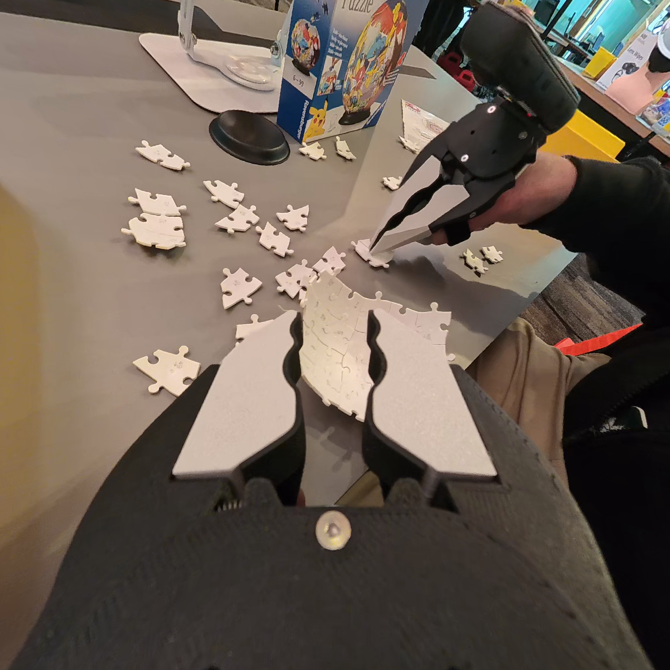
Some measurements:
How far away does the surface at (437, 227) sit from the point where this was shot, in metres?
~0.260 m
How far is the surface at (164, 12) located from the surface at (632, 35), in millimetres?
~6459 mm
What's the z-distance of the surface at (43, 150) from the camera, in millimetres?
~230 mm
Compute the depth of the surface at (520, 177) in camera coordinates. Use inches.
~10.1 in
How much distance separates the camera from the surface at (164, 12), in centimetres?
~41.3 cm
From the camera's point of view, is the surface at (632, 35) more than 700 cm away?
Nope
